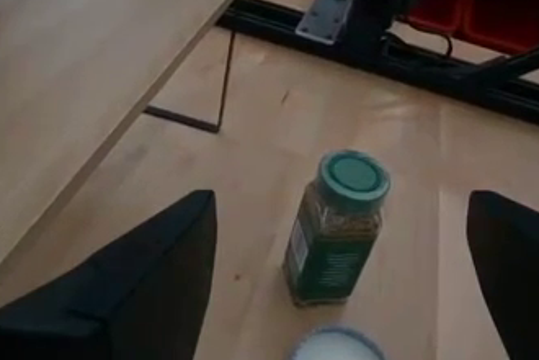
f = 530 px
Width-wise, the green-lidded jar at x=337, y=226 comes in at 52 mm.
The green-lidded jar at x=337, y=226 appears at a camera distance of 319 mm.
